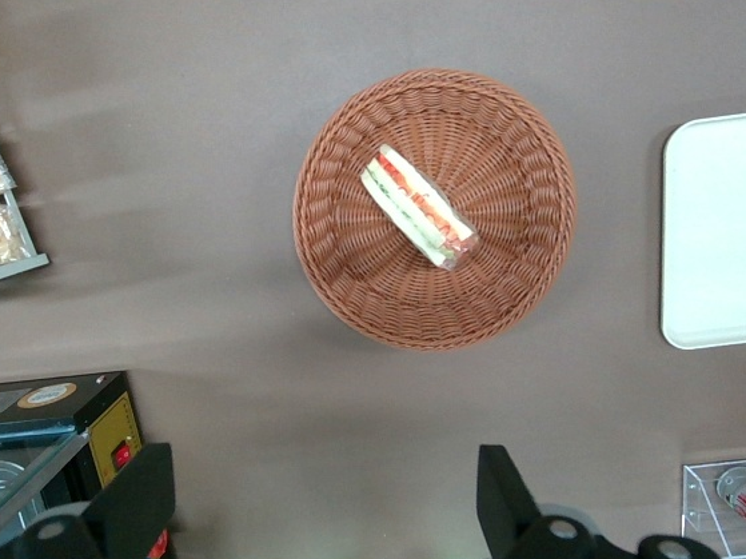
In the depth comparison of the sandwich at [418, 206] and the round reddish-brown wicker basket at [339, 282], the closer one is the sandwich.
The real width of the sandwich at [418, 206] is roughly 2 inches.
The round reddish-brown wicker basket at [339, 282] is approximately 11 inches in width.
